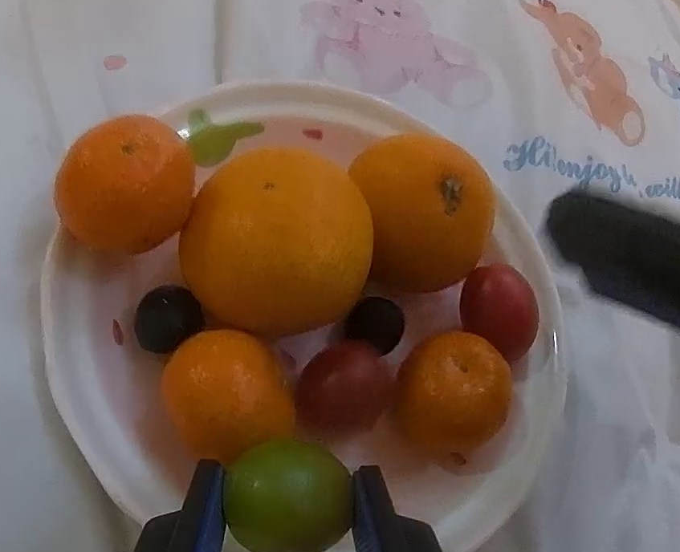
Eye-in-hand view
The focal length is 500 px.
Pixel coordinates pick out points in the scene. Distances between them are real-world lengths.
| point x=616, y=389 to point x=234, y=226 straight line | 19.4 cm |
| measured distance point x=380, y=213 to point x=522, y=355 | 8.5 cm |
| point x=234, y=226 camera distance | 13.9 cm |
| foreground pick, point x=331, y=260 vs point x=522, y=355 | point x=331, y=260 |
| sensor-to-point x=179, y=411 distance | 12.6 cm |
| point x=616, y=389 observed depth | 21.3 cm |
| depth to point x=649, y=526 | 19.2 cm |
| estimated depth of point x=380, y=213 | 16.9 cm |
